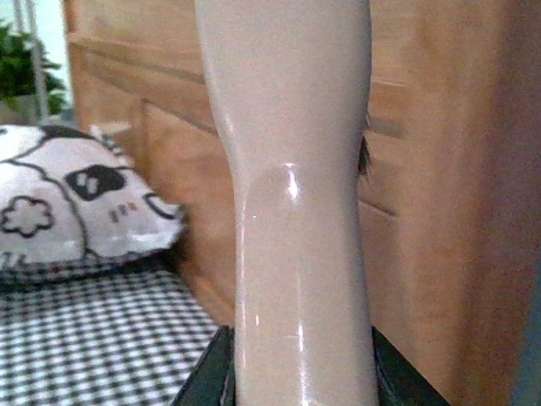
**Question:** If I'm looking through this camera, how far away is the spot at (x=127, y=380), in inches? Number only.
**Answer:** 23.5

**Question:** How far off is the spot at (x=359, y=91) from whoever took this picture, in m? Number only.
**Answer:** 0.108

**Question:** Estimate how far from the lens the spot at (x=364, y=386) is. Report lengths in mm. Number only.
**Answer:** 81

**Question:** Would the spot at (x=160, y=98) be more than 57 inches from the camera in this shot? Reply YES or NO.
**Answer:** NO.

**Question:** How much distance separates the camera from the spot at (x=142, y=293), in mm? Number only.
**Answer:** 807

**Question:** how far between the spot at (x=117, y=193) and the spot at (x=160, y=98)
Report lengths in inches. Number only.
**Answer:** 6.2

